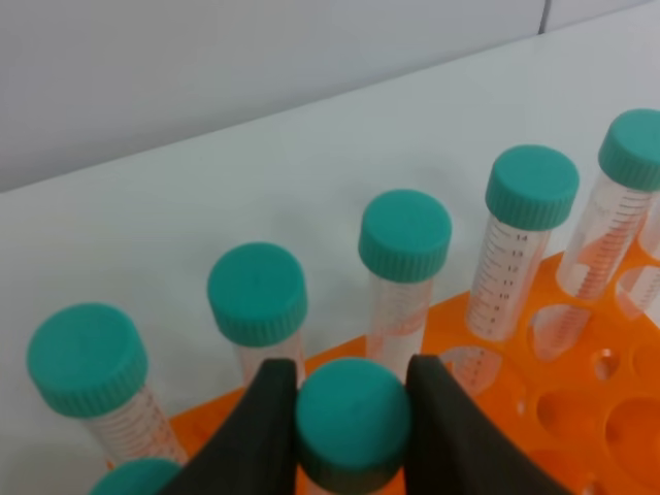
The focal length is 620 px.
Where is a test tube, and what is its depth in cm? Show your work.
Position in the image: (351, 420)
Edge pixels: (296, 426), (410, 426)
Size in pixels = 410 − 296 = 114 px
Physical size ≈ 1.9 cm
Depth = focal length × physical size / size in pixels = 620 × 1.9 / 114 = 10.3 cm
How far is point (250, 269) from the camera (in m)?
0.170
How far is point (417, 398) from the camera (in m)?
0.108
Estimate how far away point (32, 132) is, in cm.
35.4
